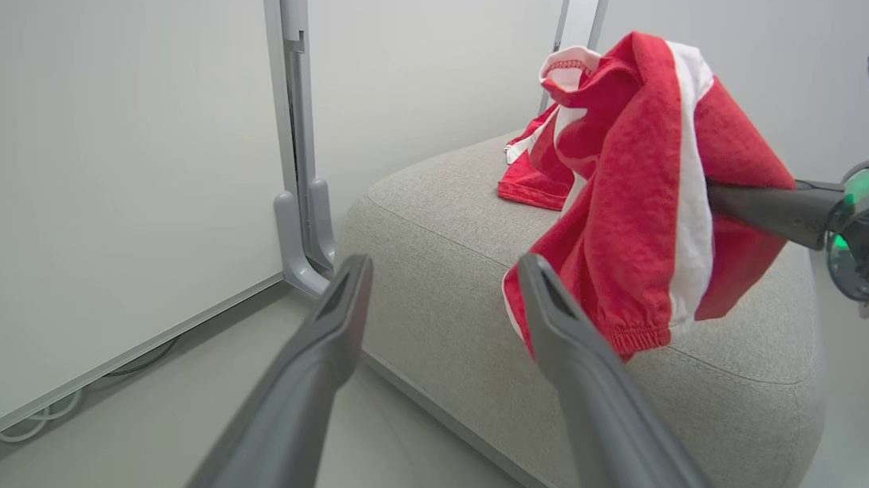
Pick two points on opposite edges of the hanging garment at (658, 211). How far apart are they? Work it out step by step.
Actual size ≈ 16.6 cm
Opposite edges: (547, 61), (731, 308)
Size in pixels = √((731 - 547)² + (308 - 61)²) = 308 px
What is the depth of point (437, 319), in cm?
43.6
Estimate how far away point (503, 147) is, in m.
0.650
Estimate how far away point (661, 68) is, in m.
0.156
